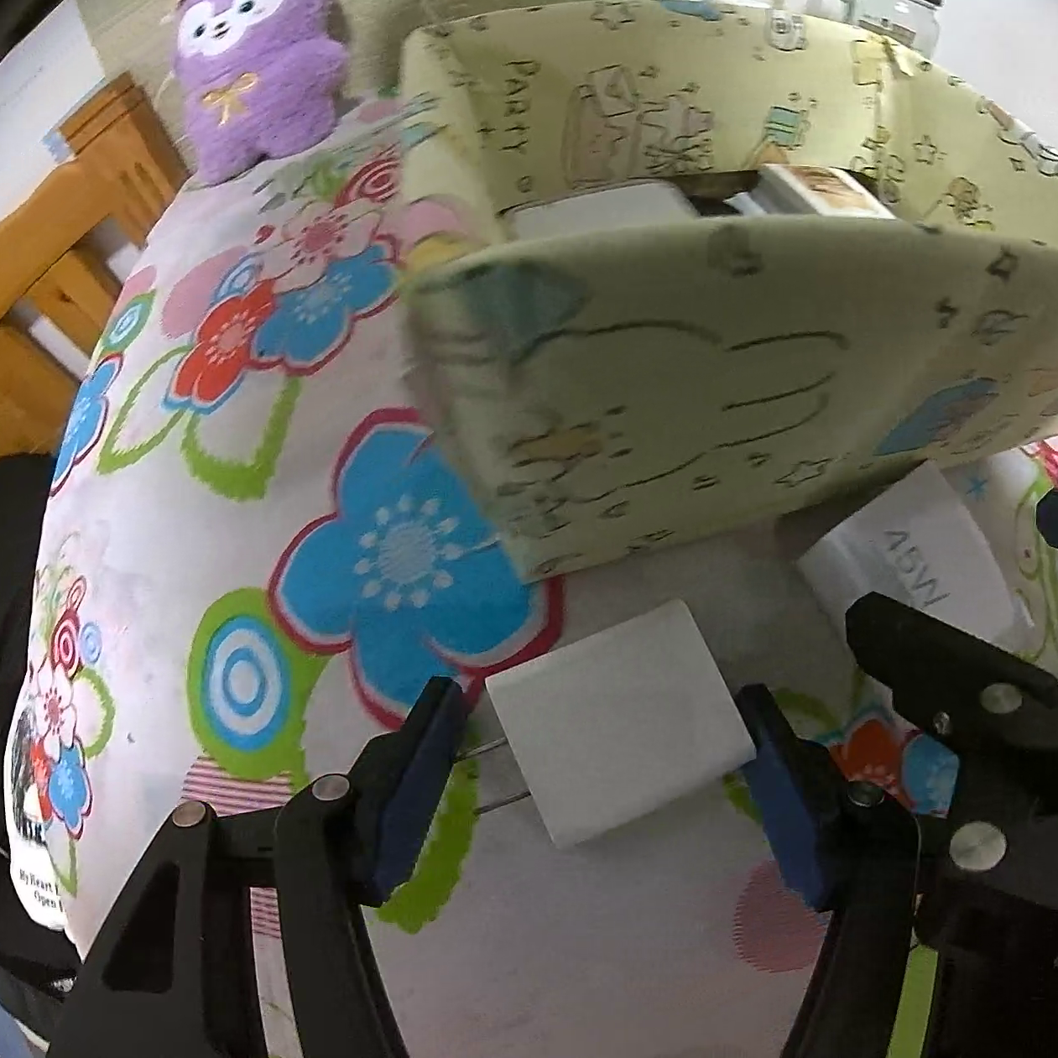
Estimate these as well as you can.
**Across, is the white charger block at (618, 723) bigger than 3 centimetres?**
yes

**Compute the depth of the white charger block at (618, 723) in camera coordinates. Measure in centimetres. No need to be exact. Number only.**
10

